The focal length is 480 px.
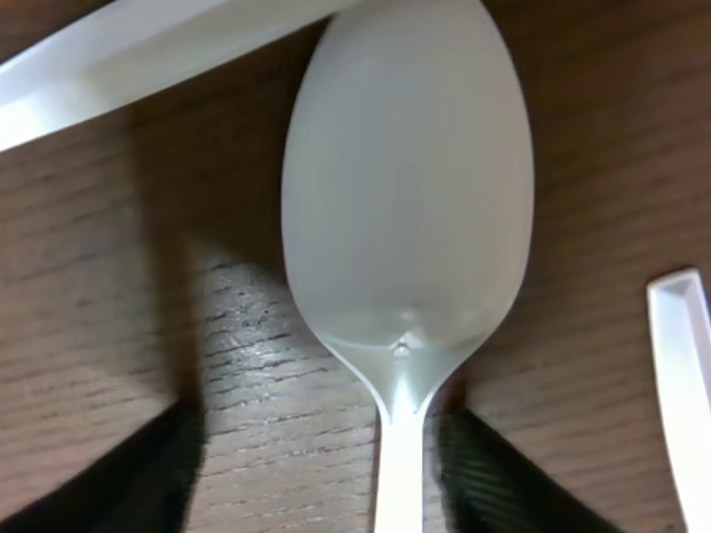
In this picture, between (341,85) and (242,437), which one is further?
(242,437)

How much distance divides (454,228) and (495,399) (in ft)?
0.136

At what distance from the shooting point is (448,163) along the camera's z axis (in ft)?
0.218

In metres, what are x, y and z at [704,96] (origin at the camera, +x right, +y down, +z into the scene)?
(0.049, -0.024, 0.070)

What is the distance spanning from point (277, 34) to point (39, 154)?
4.0 cm

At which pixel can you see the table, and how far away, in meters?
[323,481], 0.104 meters

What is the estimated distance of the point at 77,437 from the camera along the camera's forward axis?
0.311 ft

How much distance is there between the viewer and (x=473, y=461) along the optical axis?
3.19 inches

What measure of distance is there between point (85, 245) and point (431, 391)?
2.52 inches

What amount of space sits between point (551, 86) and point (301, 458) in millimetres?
82

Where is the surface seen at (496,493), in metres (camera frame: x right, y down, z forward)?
(0.020, 0.033, 0.072)

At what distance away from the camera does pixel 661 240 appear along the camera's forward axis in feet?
0.265

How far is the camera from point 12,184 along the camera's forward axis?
7.0 cm

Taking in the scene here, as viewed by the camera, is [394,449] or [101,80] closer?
[101,80]

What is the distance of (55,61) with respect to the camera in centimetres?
6.2

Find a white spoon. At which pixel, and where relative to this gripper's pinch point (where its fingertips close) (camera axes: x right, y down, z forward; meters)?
[409,193], offset (0.015, -0.045, -0.027)

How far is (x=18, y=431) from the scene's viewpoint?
94 millimetres

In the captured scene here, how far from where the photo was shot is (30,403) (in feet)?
0.296

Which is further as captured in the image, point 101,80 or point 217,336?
point 217,336
